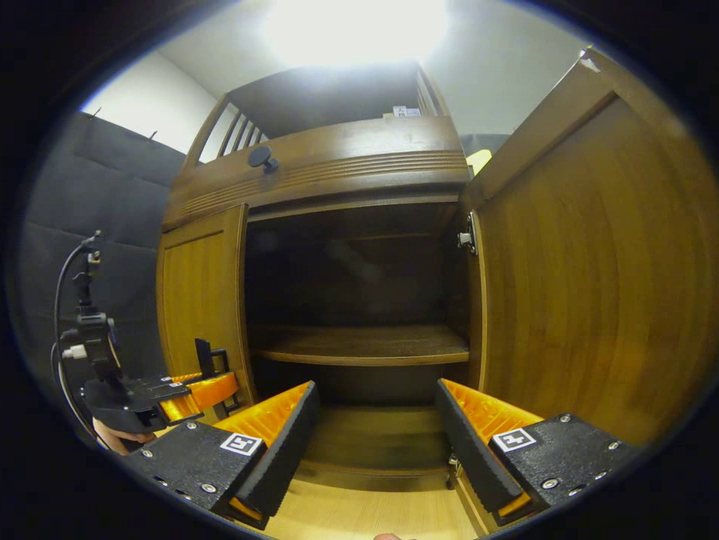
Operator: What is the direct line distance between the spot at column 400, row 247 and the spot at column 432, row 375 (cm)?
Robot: 41.7 centimeters
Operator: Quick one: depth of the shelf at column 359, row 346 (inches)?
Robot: 13.4 inches
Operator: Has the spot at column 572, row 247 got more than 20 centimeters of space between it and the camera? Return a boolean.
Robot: false
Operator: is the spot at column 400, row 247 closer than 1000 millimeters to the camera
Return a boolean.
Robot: true
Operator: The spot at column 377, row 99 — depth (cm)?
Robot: 57.7 centimeters
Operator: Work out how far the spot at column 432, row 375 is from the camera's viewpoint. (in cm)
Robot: 59.4 centimeters
